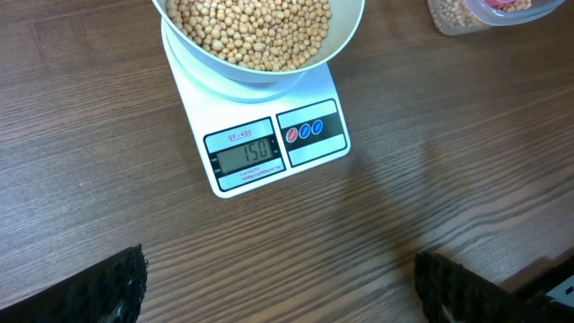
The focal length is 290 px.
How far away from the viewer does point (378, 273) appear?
0.33 meters

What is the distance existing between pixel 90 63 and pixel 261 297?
27.5 cm

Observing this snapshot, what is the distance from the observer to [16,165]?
0.24 metres

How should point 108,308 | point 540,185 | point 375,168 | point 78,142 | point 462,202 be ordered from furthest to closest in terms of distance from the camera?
1. point 540,185
2. point 462,202
3. point 375,168
4. point 78,142
5. point 108,308

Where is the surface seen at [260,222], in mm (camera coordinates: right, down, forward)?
(-28, 60, 295)

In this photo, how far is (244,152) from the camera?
27.9cm

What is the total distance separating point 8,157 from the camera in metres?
0.24

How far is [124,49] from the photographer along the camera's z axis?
0.27 m

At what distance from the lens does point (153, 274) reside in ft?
0.87

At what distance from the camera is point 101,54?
26.8 cm

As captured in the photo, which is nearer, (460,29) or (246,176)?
(246,176)

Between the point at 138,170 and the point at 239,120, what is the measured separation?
0.340 ft

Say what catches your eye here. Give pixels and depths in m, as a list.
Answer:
- bowl [348,33]: 0.228 m

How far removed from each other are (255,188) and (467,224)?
27.6 centimetres

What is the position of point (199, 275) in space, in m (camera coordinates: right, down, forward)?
(-0.084, 0.108, 0.275)

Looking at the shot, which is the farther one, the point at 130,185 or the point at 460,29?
the point at 460,29

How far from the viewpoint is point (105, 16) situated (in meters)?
0.27

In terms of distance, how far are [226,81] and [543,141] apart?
0.46 metres
